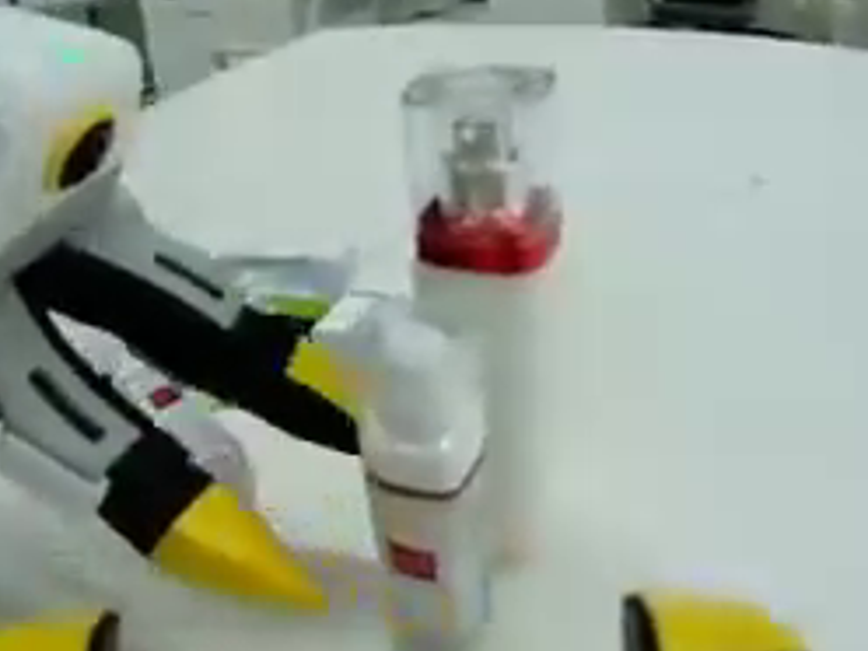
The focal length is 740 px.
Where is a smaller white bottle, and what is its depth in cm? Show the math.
Pixel: (421, 400)
Edge pixels: (368, 489), (481, 468)
Size in the image = sqrt((481 - 368)**2 + (489 - 468)**2) = 115 px
True size ~ 2.9 cm
Depth = focal length * true size / size in the image = 740 * 2.9 / 115 = 18.7 cm
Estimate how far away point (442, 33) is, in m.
1.078
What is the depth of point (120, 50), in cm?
17.9
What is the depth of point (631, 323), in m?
0.366
